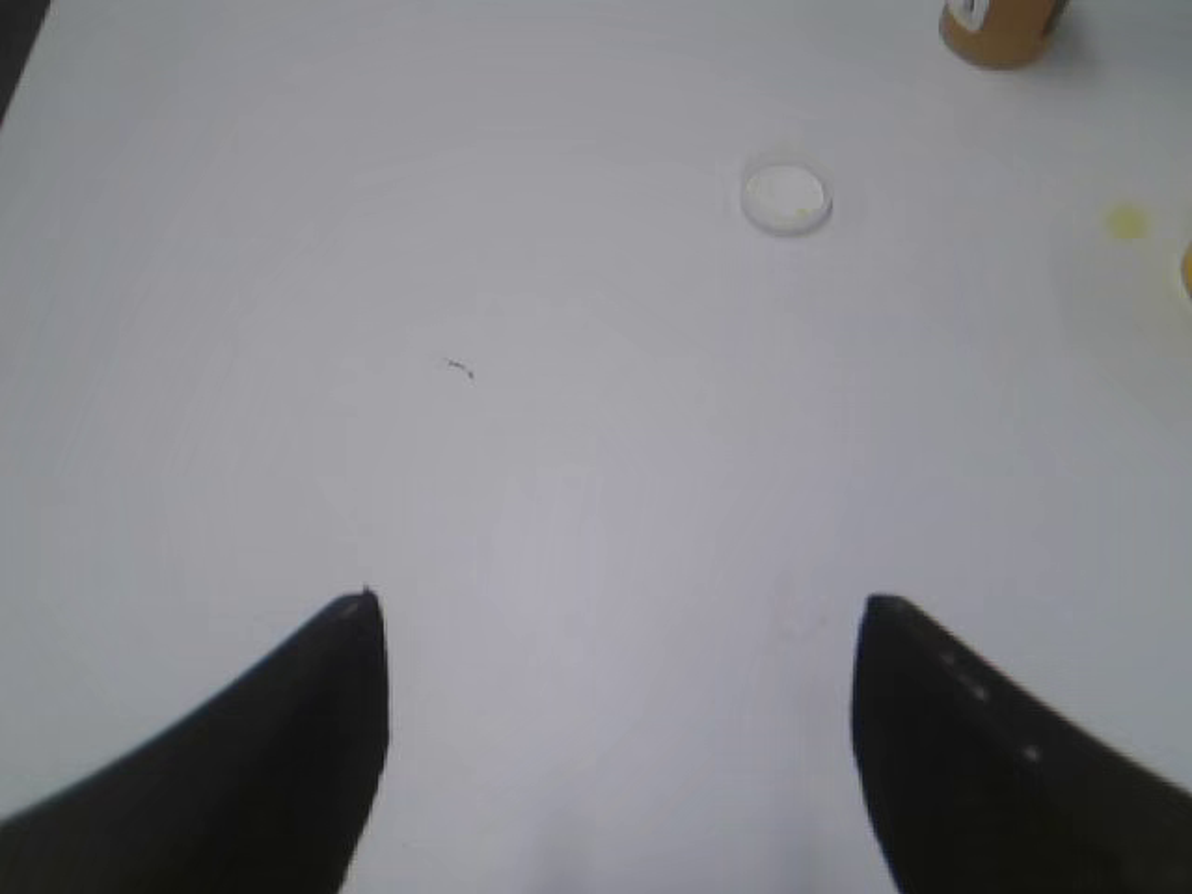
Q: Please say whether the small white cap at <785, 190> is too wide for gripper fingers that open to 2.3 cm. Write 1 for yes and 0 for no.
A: 1
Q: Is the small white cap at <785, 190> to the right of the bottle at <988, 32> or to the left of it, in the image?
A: Left.
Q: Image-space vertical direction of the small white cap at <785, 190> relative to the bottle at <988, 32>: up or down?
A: Down.
